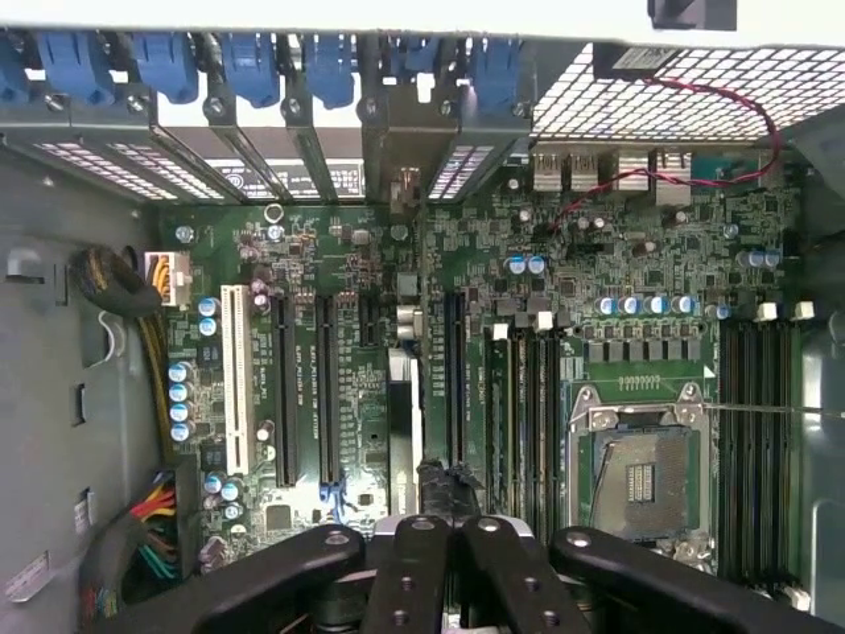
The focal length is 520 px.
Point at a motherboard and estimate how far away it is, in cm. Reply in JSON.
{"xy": [561, 349], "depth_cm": 25.8}
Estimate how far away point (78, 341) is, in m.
0.18
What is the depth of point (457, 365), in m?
0.25
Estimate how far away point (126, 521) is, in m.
0.19
